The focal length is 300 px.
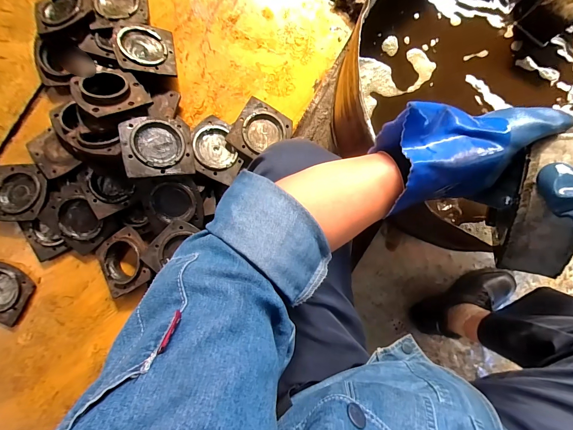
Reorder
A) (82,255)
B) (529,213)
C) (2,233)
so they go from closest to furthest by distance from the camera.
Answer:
(529,213)
(82,255)
(2,233)

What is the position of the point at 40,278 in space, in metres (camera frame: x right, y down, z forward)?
(-1.006, 0.258, 1.211)

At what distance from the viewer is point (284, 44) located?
897 millimetres

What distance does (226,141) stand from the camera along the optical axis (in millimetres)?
832

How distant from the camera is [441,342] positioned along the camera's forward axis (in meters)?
0.82

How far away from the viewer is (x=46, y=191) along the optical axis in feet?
3.48

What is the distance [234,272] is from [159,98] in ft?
2.76

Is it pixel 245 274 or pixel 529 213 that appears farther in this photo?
pixel 529 213

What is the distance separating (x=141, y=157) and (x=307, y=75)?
0.52 m

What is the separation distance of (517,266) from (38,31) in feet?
4.35

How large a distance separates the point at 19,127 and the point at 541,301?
157.3 cm

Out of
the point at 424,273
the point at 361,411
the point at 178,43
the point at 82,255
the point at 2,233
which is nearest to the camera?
the point at 361,411

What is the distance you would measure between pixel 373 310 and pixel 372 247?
0.569ft

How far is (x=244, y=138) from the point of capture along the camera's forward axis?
82.6cm

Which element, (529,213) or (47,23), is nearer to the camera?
(529,213)

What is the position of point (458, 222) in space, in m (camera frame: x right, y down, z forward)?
(0.307, 0.013, 0.529)

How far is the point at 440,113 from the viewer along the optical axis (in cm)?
26.9

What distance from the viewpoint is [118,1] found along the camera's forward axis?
0.91 meters

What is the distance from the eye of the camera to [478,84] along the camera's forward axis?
529mm

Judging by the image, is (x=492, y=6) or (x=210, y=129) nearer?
(x=492, y=6)

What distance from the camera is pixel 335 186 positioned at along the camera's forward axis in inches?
10.66

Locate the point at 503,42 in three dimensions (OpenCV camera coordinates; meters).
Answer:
(0.396, -0.314, 0.540)

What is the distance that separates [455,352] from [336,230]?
30.98 inches
